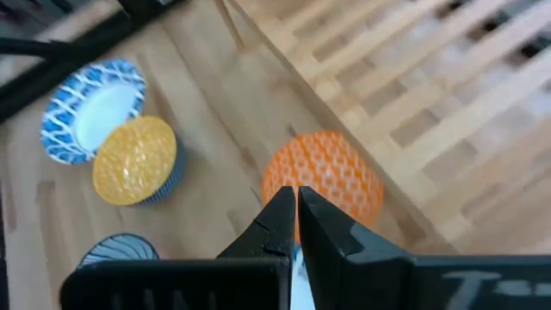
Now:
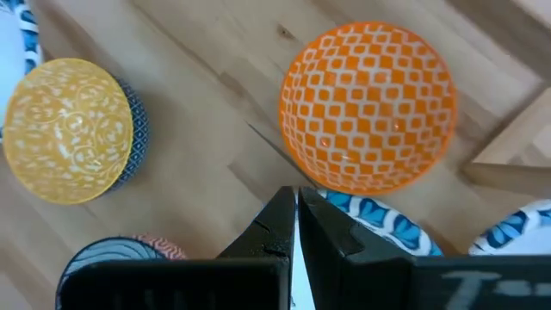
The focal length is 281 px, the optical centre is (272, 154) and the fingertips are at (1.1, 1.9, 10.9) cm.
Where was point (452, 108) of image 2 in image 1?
[378, 195]
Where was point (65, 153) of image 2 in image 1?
[125, 175]
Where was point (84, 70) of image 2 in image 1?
[160, 126]
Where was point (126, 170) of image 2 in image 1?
[155, 194]
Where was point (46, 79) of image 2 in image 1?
[136, 126]
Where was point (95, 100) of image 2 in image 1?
[157, 146]
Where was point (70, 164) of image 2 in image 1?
[125, 183]
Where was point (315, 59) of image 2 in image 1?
[301, 149]
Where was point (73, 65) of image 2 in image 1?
[155, 122]
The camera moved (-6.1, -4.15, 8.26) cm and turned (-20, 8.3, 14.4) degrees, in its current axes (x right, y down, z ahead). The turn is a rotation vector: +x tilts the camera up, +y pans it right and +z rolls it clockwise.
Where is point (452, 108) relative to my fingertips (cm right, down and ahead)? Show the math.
Match in image 1: (378, 195)
Lens distortion: small
Corrected for the turn = (378, 195) rotated by (20, -8.3, -14.4) degrees = (330, 75)
Shift in x = 330 - 452 = -122 px
Pixels from centre = 330 - 272 = 58 px
Depth = (focal length * move right - pixels from centre * move ahead) / shift = (281 * (-6.1) - 58 * 8.26) / (-122) = (-1714.1 - 479.08) / (-122) = -2193.18 / (-122) = 18.0 cm
Right of the camera: about 11.7 cm
Down from the camera: about -3.0 cm
Offset = (right, down, depth) - fingertips = (11.7, -3.0, 18.0) - (1.1, 1.9, 10.9) = (10.6, -4.9, 7.1) cm
Between the fingers? no
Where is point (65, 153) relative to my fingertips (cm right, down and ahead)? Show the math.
Match in image 1: (125, 175)
Lens distortion: small
Corrected for the turn = (125, 175) rotated by (20, -8.3, -14.4) degrees = (65, 119)
Shift in y = 119 - 153 = -34 px
Pixels from centre = 119 - 154 = -35 px
Depth = (focal length * move down - pixels from centre * move ahead) / shift = (281 * (-4.15) - (-35) * 8.26) / (-34) = (-1166.15 - (-289.1)) / (-34) = -877.05 / (-34) = 25.8 cm
Right of the camera: about -19.2 cm
Down from the camera: about -0.1 cm
Offset = (right, down, depth) - fingertips = (-19.2, -0.1, 25.8) - (1.1, 1.9, 10.9) = (-20.3, -2.0, 14.9) cm
Between the fingers? no
